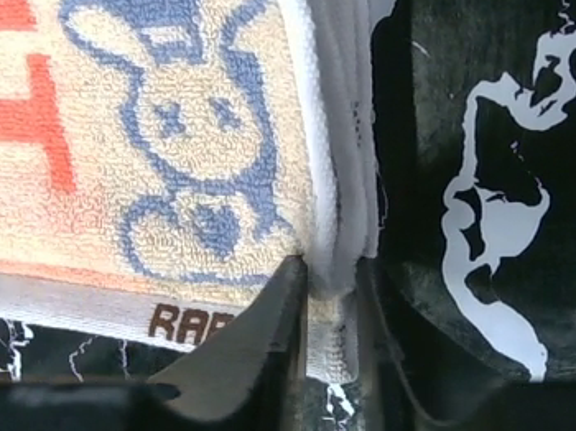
**Question:** How far from the camera would you say the spot at pixel (250, 160) is? A rough figure will do.
**Answer:** 6 inches

**Question:** How far from the camera would you say the spot at pixel (201, 185) is? A rough figure will do.
**Answer:** 6 inches

**Question:** How far from the camera would you say the spot at pixel (10, 165) is? A rough figure will do.
**Answer:** 7 inches

**Question:** How far from the camera would you say the spot at pixel (130, 231) is? A rough figure will do.
**Answer:** 7 inches

**Question:** How far from the camera would you say the spot at pixel (446, 37) is? A rough figure will do.
**Answer:** 5 inches

**Question:** How far from the camera would you say the spot at pixel (124, 102) is? A rough figure will do.
**Answer:** 6 inches

